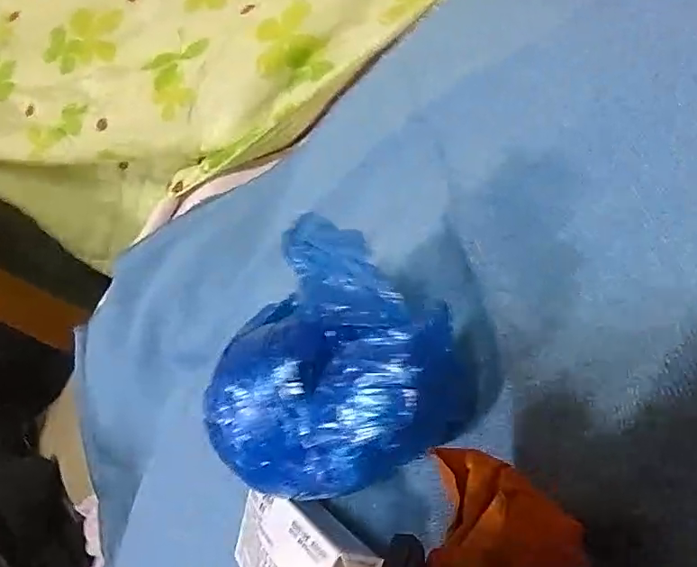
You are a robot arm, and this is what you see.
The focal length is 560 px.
Query: Need depth of the orange wrapper seen at (492, 562) from the camera. [m] Tell me briefly.
Result: That's 0.104 m.
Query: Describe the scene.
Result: A shiny, crinkled blue plastic bundle lies on a light blue fabric surface, with a small white box and a crumpled orange item beside it. A pale yellow-green cloth with a leaf or flower pattern covers the upper left. Dark shadows fall across the lower right, and dark items are visible at the left edge.
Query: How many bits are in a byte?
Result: Eight
Query: Estimate depth: the point at (147, 99). [m] Tell me briefly.
Result: Close to 0.694 m.
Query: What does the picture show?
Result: A shiny blue plastic bundle on light blue fabric, next to a small white box, a crumpled orange item and a patterned yellow-green cloth.
